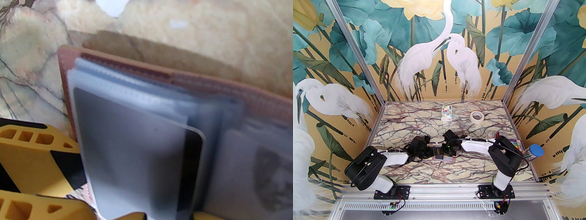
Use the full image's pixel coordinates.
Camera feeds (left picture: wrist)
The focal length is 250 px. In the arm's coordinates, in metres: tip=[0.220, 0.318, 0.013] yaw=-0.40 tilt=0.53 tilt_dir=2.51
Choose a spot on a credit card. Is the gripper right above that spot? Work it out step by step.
Credit card: pixel (193, 169)
Going straight down, the gripper lands at: (175, 202)
Error right in the picture ≈ 0.009 m
Error up in the picture ≈ 0.025 m
Picture right, in the arm's axes = (cos(yaw), sin(yaw)) = (cos(-0.40), sin(-0.40)) = (0.921, -0.389)
Picture up, in the arm's axes = (-sin(yaw), cos(yaw)) = (0.389, 0.921)
Move = error right × picture right + error up × picture up = 0.009 × (0.921, -0.389) + 0.025 × (0.389, 0.921) = (0.018, 0.020) m
Goal = tip + move = (0.220, 0.318) + (0.018, 0.020) = (0.238, 0.338) m
Distance to move = √(0.018² + 0.020²) = 0.027 m
Lined up (within 0.02 m)? 0.027 ≥ 0.02, so no
